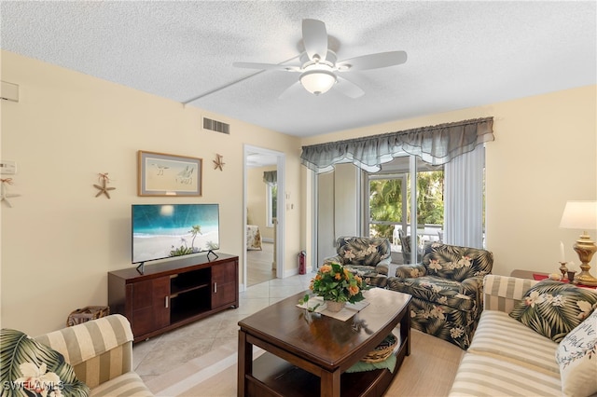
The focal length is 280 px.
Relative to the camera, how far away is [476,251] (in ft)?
9.98

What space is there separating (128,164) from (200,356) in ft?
6.79

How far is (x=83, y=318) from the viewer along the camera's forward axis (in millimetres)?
2393

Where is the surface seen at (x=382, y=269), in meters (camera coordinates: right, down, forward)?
(1.03, 0.87, 3.37)

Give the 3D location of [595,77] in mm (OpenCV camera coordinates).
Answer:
(2843, -1156, 2639)

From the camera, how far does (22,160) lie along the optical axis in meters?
2.29

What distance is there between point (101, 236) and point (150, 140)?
115 cm

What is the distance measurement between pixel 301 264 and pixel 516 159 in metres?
3.53

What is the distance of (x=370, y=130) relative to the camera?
4371 millimetres

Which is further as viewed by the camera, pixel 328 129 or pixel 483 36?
pixel 328 129

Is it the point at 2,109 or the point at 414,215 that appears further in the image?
the point at 414,215

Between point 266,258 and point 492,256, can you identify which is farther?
point 266,258

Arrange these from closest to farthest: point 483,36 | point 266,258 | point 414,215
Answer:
point 483,36 < point 414,215 < point 266,258

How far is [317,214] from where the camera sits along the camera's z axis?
5.32 meters

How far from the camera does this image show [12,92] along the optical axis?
2.24m

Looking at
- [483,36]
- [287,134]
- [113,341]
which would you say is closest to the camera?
[113,341]

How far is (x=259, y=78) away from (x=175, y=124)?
1324 mm

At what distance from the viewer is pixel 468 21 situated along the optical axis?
5.96 ft

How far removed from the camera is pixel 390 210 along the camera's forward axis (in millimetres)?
4336

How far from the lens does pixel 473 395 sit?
1.27m

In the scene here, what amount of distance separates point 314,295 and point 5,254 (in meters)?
2.53

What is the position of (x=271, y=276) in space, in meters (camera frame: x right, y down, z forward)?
(-0.48, 1.40, 4.96)

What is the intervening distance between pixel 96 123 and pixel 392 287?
11.4 feet
